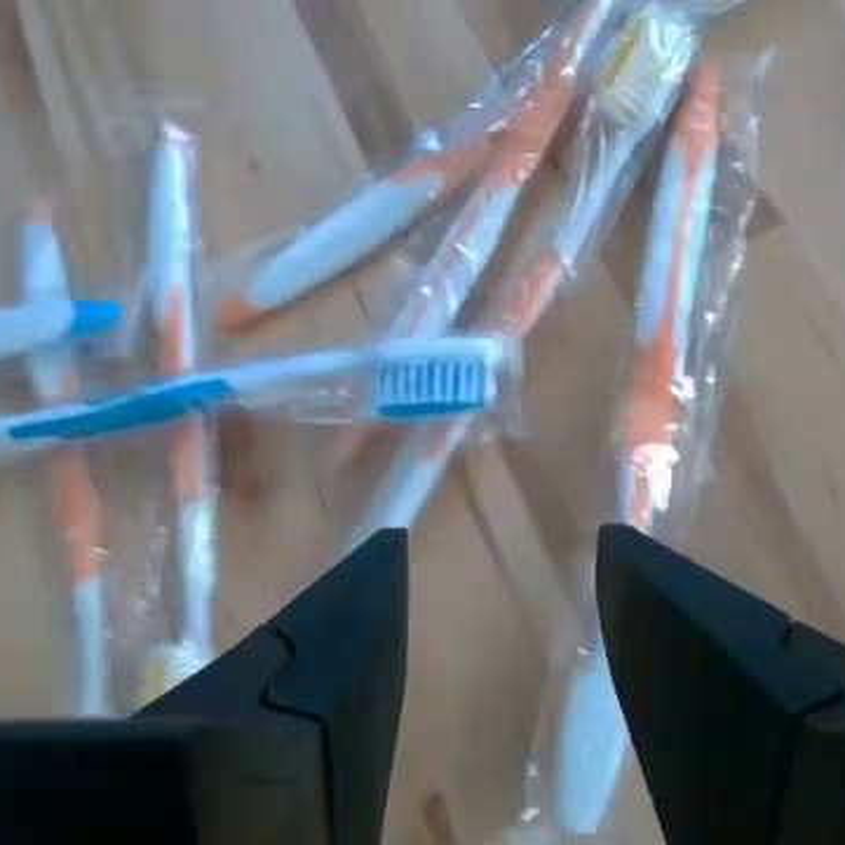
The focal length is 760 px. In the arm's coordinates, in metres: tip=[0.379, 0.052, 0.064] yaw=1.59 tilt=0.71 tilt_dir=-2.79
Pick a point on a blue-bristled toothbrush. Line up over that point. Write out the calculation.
Blue-bristled toothbrush: pixel (1, 332)
Spot straight below the gripper: (568, 590)
Gap right in the picture ≈ -0.148 m
Gap up in the picture ≈ 0.070 m
Picture right, in the arm's axes = (cos(yaw), sin(yaw)) = (cos(1.59), sin(1.59)) = (-0.019, 1.000)
Picture up, in the arm's axes = (-sin(yaw), cos(yaw)) = (-1.000, -0.019)
Move = gap right · picture right + gap up · picture up = -0.148 · (-0.019, 1.000) + 0.070 · (-1.000, -0.019) = (-0.067, -0.149) m
Target = tip + move = (0.379, 0.052) + (-0.067, -0.149) = (0.312, -0.097) m
Length of the move = √((-0.067)² + (-0.149)²) = 0.163 m
Lined up before the move (within 0.02 m)? 0.163 ≥ 0.02, so no
